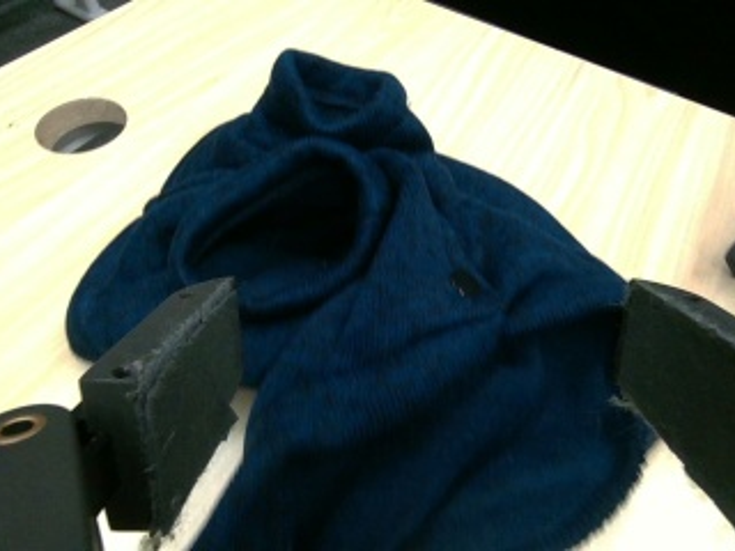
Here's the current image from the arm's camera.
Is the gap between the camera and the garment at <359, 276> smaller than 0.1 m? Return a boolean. False
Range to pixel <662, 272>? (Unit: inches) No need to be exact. 10
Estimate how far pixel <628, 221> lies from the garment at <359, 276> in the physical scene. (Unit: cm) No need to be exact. 18
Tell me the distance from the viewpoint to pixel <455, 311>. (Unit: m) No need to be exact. 0.16
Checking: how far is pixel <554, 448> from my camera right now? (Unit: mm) 179
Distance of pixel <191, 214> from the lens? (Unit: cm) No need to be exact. 19
